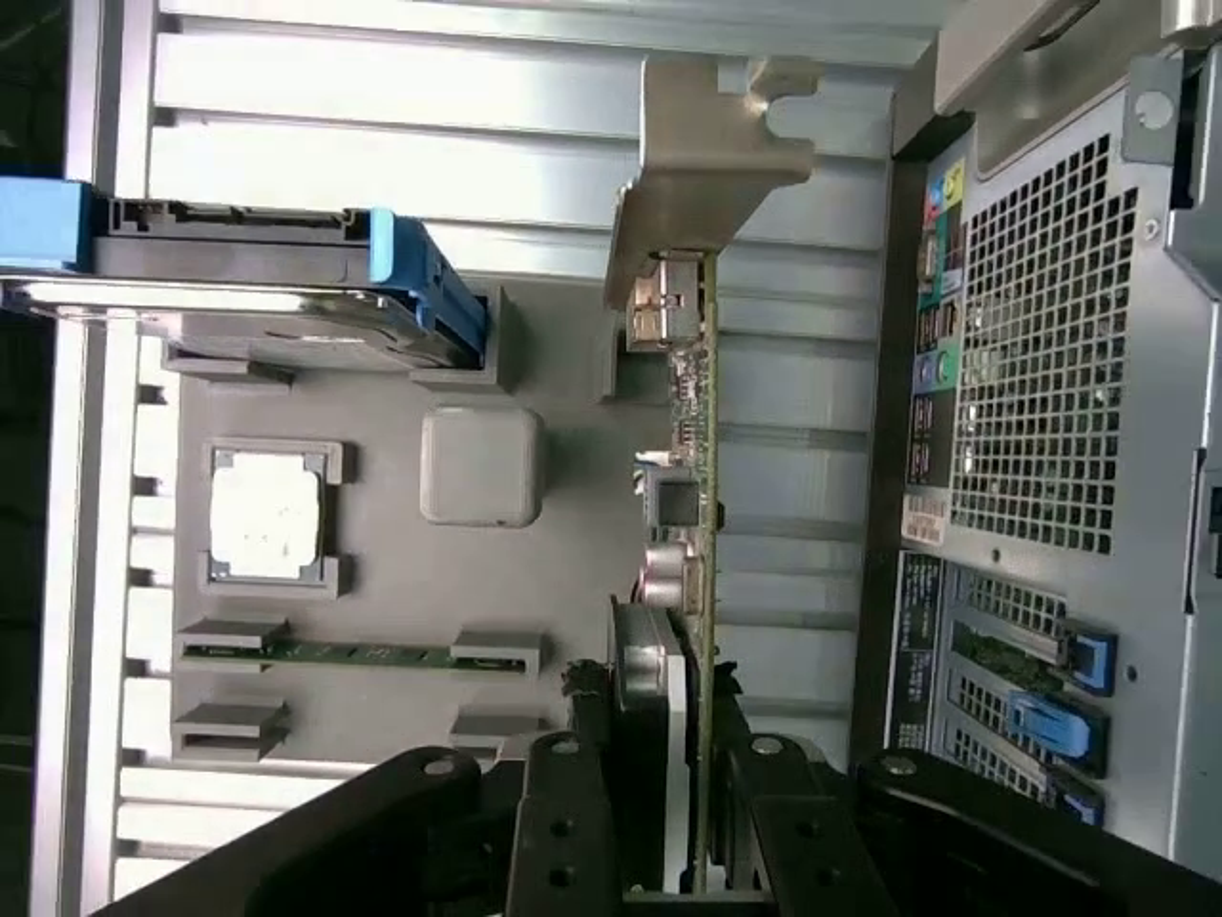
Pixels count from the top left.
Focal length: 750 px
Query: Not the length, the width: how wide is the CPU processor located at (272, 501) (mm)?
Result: Around 49 mm, I'd say.
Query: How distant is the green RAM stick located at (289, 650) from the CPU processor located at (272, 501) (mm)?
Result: Best guess: 61 mm.
